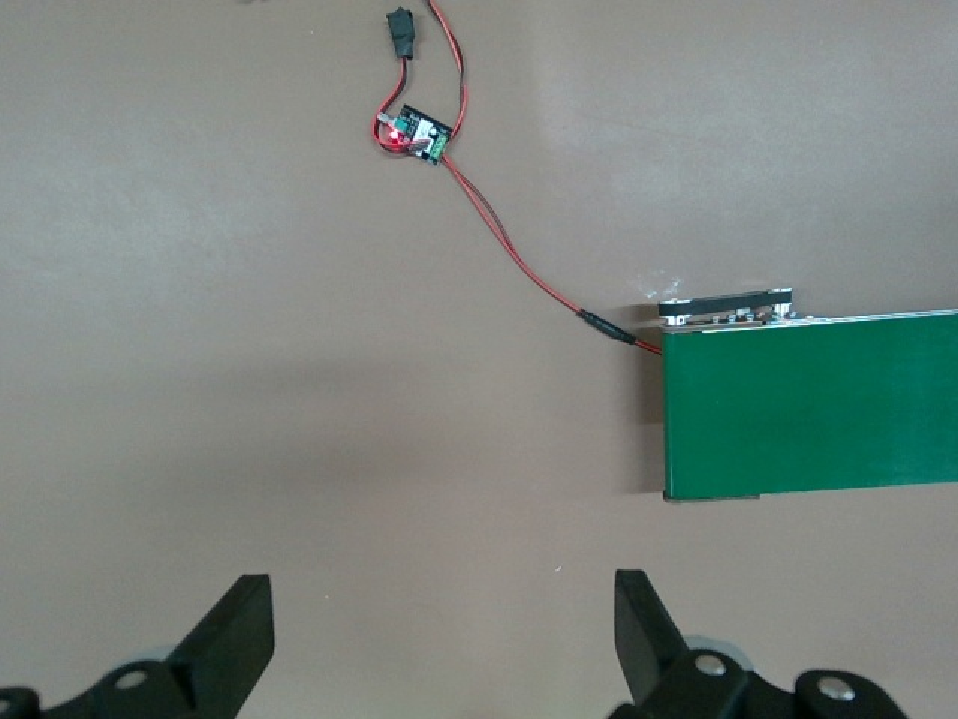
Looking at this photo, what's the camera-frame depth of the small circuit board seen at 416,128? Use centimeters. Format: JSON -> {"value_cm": 51.3}
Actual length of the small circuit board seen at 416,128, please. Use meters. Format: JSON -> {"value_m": 0.050}
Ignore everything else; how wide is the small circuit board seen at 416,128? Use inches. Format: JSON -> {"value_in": 1.4}
